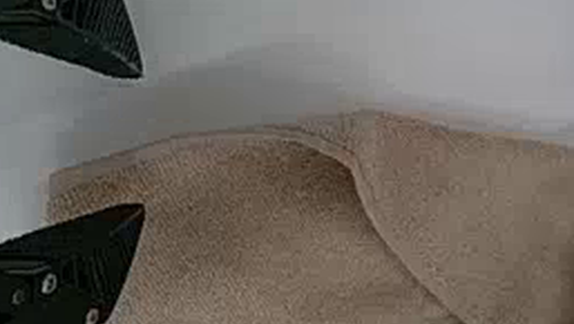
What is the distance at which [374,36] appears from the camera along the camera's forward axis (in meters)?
0.224

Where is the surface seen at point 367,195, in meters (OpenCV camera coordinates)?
(0.038, 0.015, 0.226)

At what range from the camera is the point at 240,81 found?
21.9 centimetres

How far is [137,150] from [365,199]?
0.105 meters

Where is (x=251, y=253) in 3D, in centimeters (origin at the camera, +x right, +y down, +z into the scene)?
(-1.7, 4.3, 23.4)

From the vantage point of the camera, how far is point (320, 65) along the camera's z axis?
22.4 cm

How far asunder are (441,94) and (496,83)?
0.032 metres

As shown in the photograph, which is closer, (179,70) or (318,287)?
(179,70)

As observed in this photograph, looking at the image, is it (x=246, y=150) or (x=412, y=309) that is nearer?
(x=246, y=150)

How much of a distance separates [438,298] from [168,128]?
0.528 ft

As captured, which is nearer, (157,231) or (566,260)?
(157,231)

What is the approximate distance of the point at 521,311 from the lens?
10.33 inches

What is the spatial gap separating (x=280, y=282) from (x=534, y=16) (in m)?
0.185

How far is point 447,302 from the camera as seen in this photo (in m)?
0.253

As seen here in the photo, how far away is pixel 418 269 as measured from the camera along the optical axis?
246 millimetres

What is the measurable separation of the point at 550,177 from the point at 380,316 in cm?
11.8

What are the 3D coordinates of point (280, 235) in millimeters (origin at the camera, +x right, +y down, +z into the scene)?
(-3, 35, 235)

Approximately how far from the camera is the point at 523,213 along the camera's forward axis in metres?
0.255

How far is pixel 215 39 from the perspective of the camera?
212 millimetres

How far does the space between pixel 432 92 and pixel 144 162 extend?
0.464 feet

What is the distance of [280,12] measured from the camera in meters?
0.214
